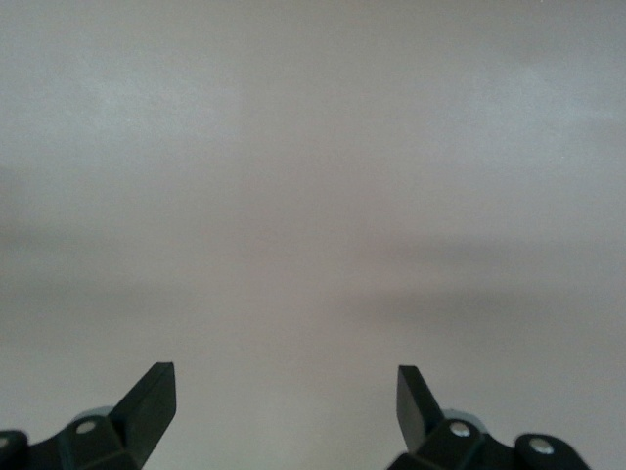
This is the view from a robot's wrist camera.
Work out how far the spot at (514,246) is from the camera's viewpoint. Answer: Depth: 516 mm.
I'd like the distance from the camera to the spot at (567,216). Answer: Approximately 510 mm.
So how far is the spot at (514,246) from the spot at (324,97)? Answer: About 325 mm apart.
